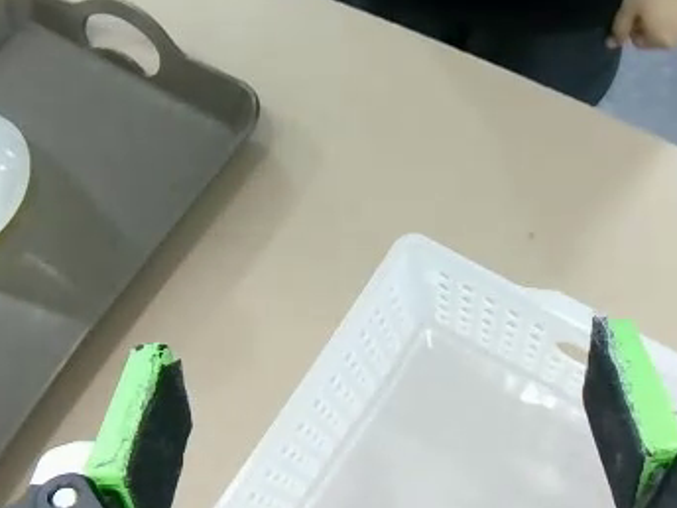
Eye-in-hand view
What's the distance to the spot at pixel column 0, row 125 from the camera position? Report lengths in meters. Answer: 0.416 m
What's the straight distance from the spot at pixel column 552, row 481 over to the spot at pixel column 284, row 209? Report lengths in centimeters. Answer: 20.9 cm
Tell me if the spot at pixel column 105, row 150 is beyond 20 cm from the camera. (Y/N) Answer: Y
